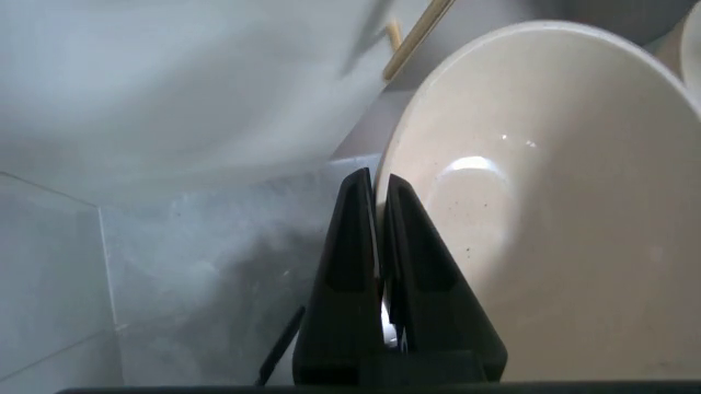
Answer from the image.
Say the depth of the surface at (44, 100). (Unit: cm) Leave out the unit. 25.9
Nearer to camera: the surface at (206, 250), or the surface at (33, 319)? surface at (33, 319)
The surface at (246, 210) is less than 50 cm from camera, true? no
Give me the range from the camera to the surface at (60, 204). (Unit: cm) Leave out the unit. 52.5
